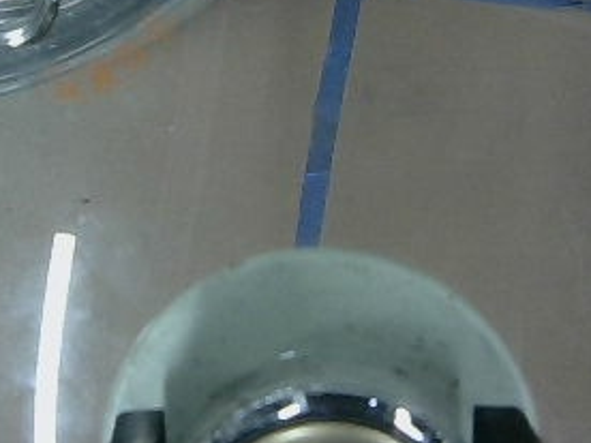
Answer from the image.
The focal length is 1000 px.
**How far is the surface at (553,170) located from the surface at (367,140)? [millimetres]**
77

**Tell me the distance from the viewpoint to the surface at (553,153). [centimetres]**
41.2

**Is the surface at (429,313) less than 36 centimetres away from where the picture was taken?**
yes

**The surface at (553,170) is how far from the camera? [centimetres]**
41.4

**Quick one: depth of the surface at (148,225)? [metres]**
0.413

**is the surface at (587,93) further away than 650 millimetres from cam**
no

